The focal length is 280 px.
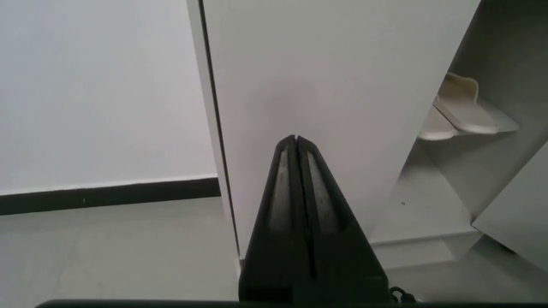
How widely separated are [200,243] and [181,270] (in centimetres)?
7.4

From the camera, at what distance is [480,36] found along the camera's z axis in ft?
1.739

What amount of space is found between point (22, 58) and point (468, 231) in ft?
2.923

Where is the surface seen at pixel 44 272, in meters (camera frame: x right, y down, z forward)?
(-0.515, 0.261, 0.628)

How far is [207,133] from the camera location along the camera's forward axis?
25.15 inches

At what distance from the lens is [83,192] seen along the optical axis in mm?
702

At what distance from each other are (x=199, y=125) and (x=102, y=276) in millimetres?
402

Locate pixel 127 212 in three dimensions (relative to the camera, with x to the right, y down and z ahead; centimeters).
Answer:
(-38.1, 14.5, 72.9)

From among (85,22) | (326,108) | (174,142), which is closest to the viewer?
(326,108)

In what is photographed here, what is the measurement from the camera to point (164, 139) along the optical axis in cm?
63.5

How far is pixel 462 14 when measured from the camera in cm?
24.4

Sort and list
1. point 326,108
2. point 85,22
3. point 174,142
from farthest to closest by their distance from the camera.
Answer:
point 174,142
point 85,22
point 326,108

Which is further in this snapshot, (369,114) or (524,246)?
(524,246)

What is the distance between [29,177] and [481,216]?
3.251 feet

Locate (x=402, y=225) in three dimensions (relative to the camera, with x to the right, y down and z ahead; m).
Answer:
(0.260, 0.139, 0.567)

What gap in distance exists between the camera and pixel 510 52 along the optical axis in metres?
0.474

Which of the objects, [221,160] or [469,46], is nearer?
[221,160]

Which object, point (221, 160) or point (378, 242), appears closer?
point (221, 160)

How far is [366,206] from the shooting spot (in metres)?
0.429

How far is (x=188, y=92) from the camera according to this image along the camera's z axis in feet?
1.856

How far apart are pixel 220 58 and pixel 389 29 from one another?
0.147 meters

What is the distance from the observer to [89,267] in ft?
2.075

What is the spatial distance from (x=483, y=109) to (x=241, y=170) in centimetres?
45.4
